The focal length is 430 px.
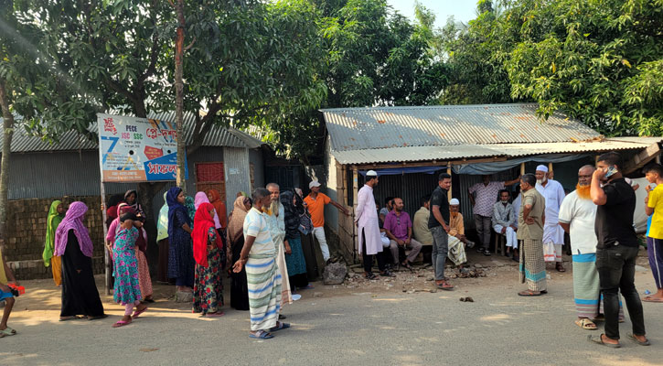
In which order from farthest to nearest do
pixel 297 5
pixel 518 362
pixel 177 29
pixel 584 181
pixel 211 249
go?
pixel 297 5, pixel 177 29, pixel 211 249, pixel 584 181, pixel 518 362

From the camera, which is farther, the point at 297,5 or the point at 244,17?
the point at 297,5

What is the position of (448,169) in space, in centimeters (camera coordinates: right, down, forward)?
(238, -27, 867)

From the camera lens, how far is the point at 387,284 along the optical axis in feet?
23.7

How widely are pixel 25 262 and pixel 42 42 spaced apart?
4405 millimetres

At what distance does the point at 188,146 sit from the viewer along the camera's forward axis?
8820 millimetres

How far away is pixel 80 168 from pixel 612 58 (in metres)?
13.4

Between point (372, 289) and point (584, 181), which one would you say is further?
point (372, 289)

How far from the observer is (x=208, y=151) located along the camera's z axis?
423 inches

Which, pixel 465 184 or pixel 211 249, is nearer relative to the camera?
pixel 211 249

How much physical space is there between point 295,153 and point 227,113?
15.7ft

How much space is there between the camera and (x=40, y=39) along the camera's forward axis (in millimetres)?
7027

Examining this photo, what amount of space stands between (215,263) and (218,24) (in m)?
4.65

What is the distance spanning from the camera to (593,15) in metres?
11.0

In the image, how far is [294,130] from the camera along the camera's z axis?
14062 millimetres

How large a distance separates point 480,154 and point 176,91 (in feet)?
19.3

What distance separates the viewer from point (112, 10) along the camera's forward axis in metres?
7.25

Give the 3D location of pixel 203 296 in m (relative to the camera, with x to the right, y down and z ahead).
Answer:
(-1.66, 1.47, 5.52)

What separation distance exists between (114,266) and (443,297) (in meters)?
4.45

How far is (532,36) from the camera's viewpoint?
12383 millimetres

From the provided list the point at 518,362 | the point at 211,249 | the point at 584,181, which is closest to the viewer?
the point at 518,362

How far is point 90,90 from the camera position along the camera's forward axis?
290 inches

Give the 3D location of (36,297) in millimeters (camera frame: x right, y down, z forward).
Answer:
(-4899, 1904, 7086)
